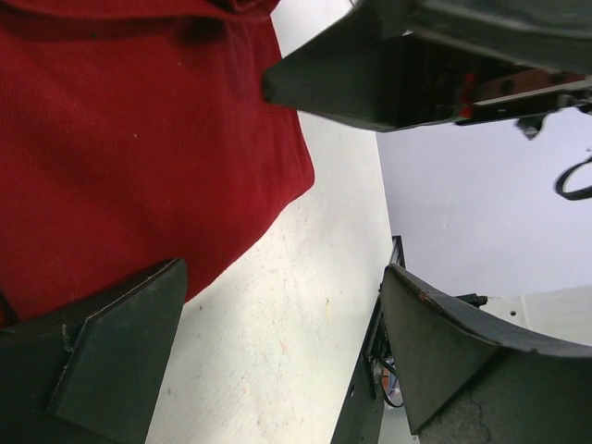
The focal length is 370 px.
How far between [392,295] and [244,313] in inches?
4.24

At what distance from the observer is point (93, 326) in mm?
83

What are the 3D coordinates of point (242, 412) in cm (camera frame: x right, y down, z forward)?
(-2.9, 10.4, 20.1)

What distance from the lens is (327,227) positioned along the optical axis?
36.8 cm

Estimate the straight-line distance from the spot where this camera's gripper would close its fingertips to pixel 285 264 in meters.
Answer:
0.120

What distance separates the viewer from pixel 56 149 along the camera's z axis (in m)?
0.112

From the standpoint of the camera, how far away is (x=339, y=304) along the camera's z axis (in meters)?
0.377

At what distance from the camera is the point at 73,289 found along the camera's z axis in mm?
115

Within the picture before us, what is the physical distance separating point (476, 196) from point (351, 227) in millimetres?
401

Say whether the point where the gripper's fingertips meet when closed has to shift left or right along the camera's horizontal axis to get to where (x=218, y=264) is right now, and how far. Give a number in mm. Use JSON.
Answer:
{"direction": "left", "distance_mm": 33}

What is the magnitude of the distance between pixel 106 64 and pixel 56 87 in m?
0.027

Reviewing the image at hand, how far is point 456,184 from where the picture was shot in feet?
2.370

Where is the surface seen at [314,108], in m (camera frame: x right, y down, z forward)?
(0.009, -0.053, 0.164)

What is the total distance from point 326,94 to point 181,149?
70mm

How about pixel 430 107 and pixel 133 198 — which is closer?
pixel 133 198

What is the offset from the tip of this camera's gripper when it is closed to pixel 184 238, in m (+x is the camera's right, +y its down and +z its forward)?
(-0.043, -0.012, 0.010)

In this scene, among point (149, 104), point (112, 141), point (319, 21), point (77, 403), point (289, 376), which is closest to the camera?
point (77, 403)

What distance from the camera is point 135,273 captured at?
0.128 m

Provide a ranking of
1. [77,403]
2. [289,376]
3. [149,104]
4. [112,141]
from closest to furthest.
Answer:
[77,403]
[112,141]
[149,104]
[289,376]

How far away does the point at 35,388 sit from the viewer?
0.065 m

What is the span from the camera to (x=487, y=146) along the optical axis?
0.680 m

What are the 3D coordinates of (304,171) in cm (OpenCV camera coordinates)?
(0.9, -4.6, 30.5)

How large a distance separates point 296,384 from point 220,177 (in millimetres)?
169

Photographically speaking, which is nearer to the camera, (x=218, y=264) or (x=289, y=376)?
(x=218, y=264)

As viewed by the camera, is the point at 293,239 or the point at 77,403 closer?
the point at 77,403

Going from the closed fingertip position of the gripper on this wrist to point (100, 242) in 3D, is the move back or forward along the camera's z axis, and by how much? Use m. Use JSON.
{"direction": "back", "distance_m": 0.024}

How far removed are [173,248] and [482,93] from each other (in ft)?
0.489
